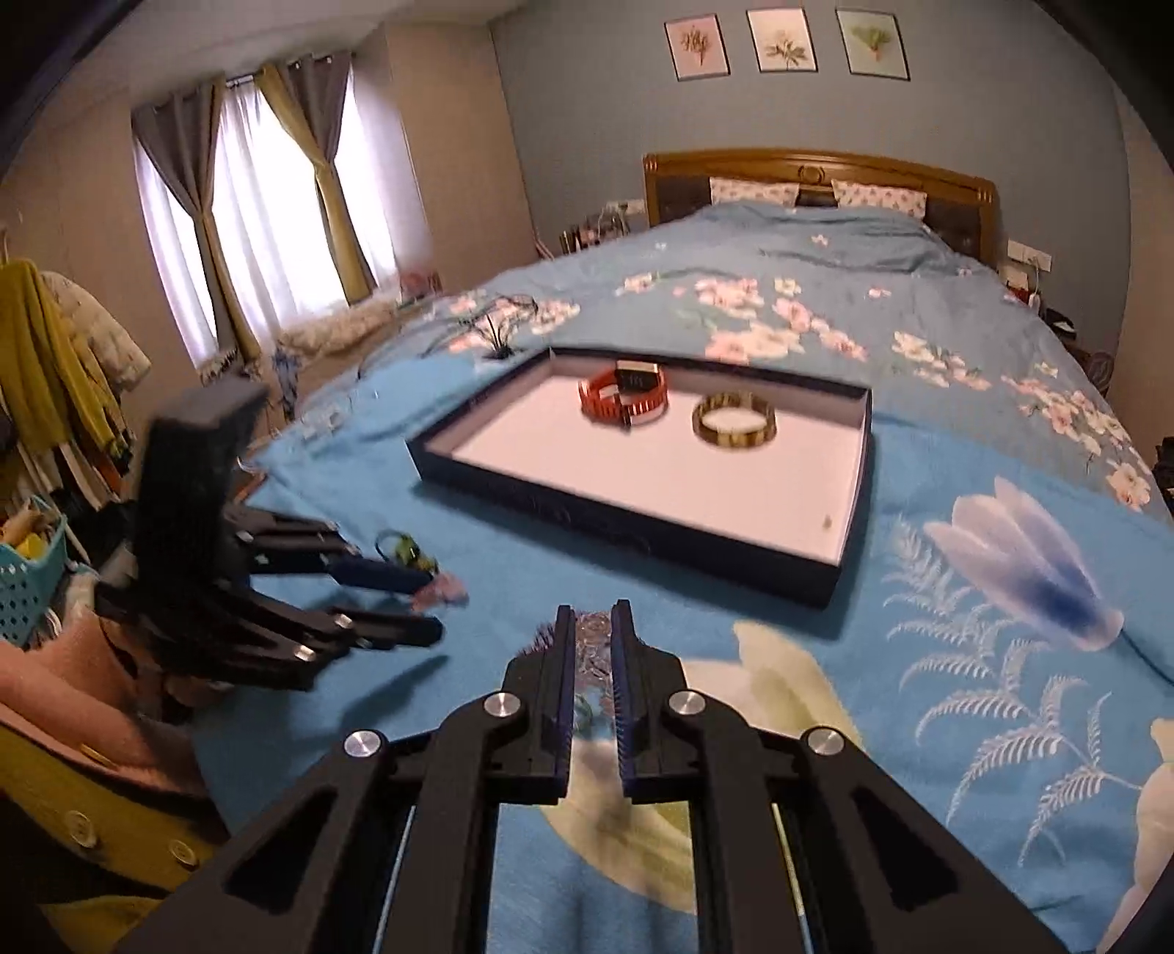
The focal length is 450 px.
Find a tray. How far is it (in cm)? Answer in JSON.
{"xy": [764, 518], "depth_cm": 24.0}
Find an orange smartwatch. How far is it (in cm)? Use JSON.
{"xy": [613, 398], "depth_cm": 33.1}
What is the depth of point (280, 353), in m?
1.731
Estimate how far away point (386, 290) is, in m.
2.305
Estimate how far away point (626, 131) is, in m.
1.850
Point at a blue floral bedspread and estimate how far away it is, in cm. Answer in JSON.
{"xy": [862, 296], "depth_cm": 80.0}
